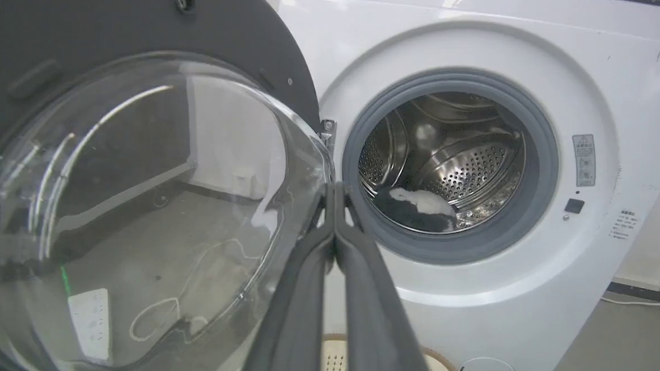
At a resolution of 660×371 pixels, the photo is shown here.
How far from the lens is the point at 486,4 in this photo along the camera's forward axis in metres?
0.353

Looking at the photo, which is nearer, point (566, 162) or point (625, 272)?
point (566, 162)

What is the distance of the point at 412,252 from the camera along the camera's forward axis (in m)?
0.524

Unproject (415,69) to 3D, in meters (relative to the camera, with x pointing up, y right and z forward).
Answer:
(0.177, 0.130, 0.409)

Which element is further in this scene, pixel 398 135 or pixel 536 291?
pixel 398 135

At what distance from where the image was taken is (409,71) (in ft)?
1.355

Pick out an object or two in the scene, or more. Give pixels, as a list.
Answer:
- washing machine door (91, 22)

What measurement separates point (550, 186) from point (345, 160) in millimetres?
328

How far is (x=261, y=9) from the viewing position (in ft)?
0.861

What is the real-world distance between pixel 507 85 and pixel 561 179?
0.565 feet

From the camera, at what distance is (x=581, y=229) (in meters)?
0.422

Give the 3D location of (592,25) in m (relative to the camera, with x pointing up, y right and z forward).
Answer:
(0.210, 0.343, 0.325)

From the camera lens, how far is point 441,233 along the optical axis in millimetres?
571

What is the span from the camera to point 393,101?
0.430m

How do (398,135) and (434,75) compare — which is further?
(398,135)

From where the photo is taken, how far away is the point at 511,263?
477mm

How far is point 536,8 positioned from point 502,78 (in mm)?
95

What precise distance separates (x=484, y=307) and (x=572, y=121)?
347 millimetres
